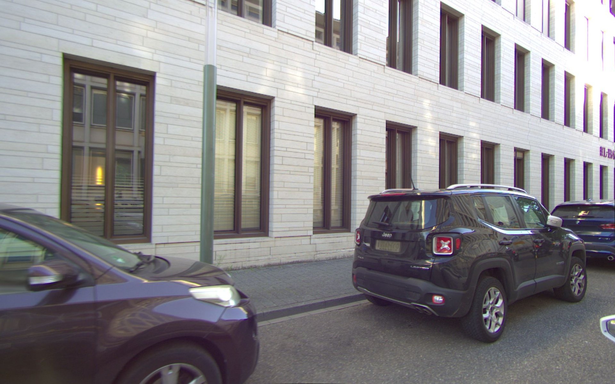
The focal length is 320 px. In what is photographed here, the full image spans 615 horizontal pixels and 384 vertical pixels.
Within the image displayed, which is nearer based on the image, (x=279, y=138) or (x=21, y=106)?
(x=21, y=106)

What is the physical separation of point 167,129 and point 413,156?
6.96m

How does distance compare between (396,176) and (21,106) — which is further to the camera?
(396,176)

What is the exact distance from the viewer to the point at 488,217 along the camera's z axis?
372cm

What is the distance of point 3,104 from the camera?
4634 mm

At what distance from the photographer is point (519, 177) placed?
13.6m

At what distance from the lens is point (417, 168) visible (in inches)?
379

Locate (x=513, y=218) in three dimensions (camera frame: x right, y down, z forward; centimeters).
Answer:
(268, 30, 415)

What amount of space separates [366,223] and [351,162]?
14.7 ft

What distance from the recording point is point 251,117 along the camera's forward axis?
23.8 feet

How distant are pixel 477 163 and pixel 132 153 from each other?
1192cm

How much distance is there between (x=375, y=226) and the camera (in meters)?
3.96

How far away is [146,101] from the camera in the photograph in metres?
5.92

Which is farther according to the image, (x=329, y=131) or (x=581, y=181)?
(x=581, y=181)

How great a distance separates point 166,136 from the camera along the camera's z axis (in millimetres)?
5812

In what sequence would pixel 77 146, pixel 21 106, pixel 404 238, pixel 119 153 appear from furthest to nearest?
pixel 119 153 → pixel 77 146 → pixel 21 106 → pixel 404 238

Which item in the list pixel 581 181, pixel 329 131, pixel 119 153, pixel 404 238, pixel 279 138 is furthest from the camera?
pixel 581 181

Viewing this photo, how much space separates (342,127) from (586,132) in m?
16.5

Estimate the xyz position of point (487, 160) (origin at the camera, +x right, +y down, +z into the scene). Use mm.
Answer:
(6973, -1287, 12398)

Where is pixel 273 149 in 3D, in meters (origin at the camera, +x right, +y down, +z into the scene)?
(-0.81, -0.96, 6.97)

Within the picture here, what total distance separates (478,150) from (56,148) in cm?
1209

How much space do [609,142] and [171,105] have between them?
2480 cm

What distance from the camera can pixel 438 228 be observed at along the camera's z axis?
11.0 feet
